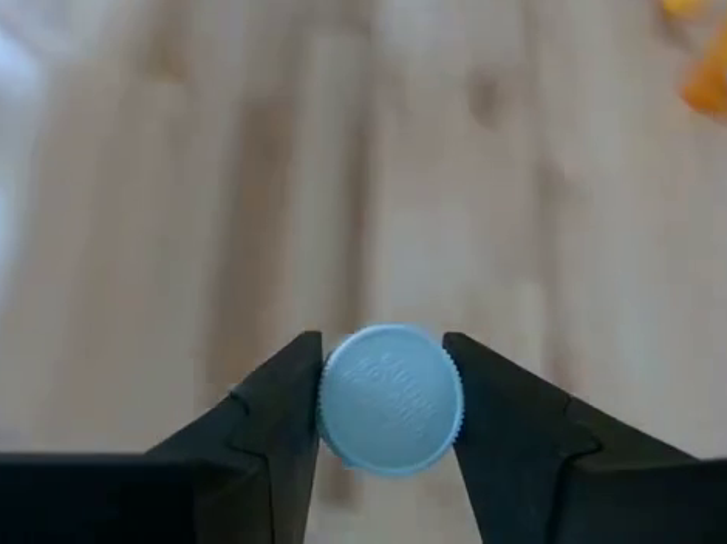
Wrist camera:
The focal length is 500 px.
Distance from the fingertips to the small pale bottle at [389, 401]: 22 millimeters.
